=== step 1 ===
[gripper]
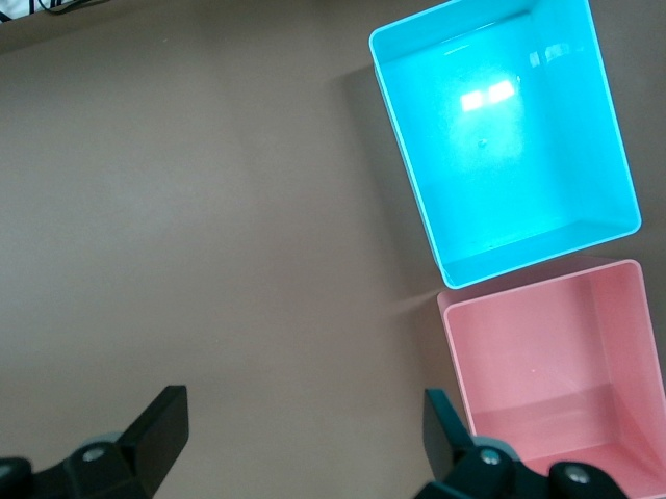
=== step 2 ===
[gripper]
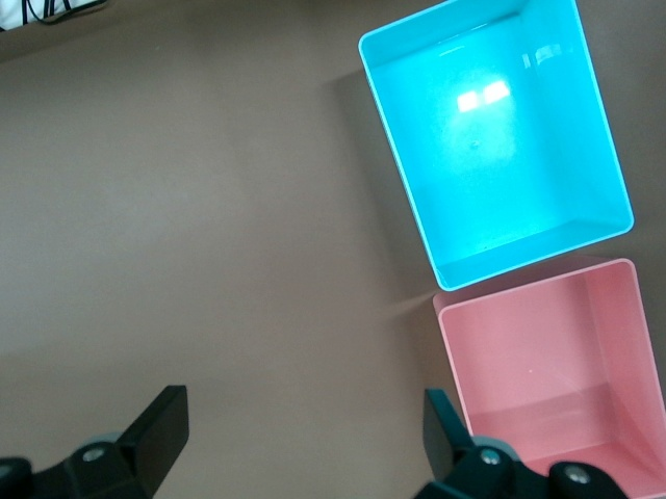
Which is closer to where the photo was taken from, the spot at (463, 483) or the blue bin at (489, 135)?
spot at (463, 483)
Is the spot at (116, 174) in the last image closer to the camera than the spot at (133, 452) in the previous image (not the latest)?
No.
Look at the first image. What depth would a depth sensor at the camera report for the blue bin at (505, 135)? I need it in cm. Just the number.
55.8
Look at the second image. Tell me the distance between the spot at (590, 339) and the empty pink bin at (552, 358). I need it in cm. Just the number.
6.2
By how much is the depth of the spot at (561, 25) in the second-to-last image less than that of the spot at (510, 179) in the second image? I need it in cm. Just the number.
8.1
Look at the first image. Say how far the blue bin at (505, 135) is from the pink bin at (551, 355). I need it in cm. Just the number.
32.7
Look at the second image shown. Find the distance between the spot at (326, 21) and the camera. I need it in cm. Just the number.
55.1
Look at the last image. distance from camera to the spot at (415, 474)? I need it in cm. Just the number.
62.2
